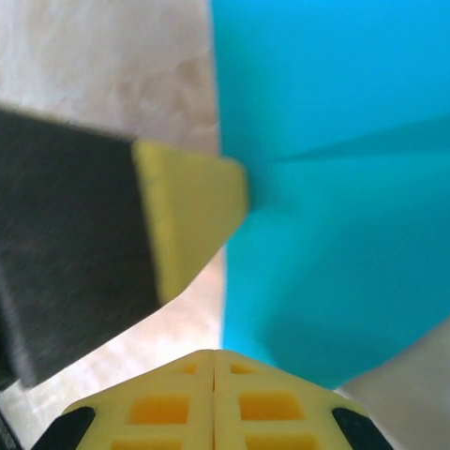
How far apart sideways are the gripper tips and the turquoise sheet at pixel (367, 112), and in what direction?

Right by 3.3 centimeters

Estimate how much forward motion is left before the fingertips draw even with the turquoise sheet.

Roughly 1.5 centimeters

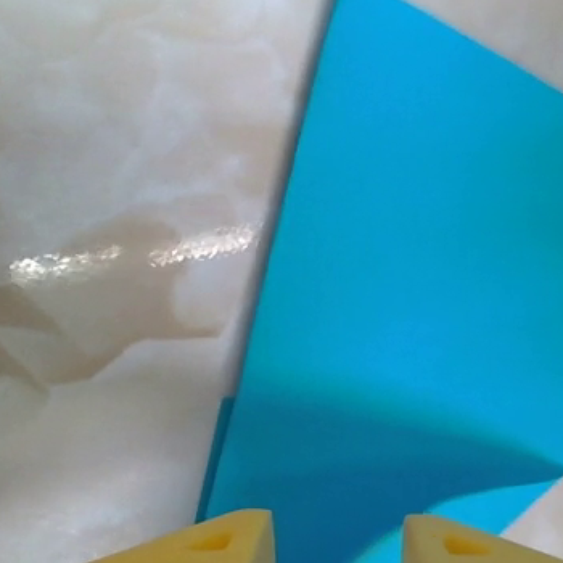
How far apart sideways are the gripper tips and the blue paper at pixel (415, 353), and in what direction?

Right by 1.9 centimeters

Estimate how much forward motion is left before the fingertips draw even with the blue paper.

Roughly 6.9 centimeters

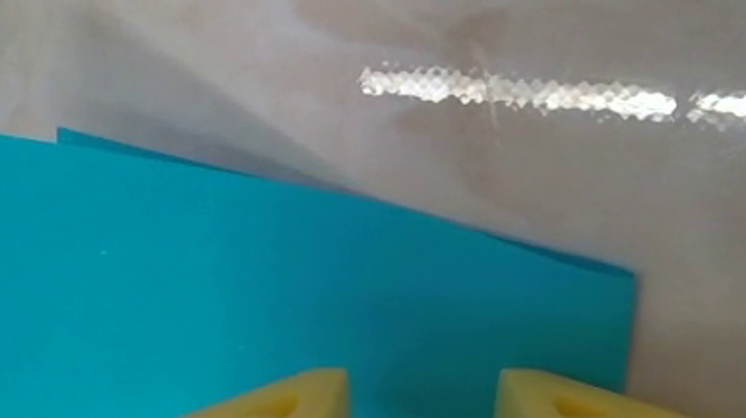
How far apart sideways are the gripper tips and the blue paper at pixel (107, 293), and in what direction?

Left by 4.7 centimeters

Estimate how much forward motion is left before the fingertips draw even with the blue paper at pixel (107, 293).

Roughly 2.1 centimeters

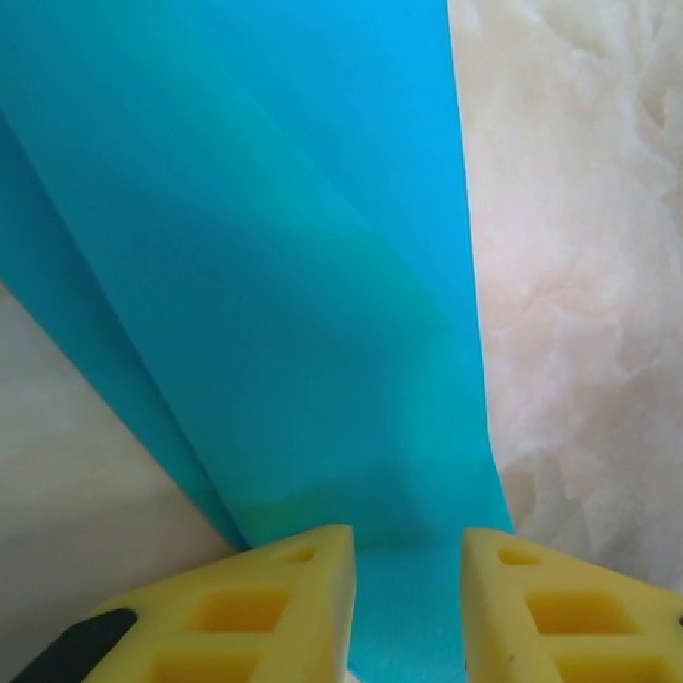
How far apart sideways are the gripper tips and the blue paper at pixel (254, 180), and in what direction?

Left by 2.1 centimeters

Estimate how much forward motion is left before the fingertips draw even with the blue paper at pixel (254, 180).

Roughly 0.9 centimeters

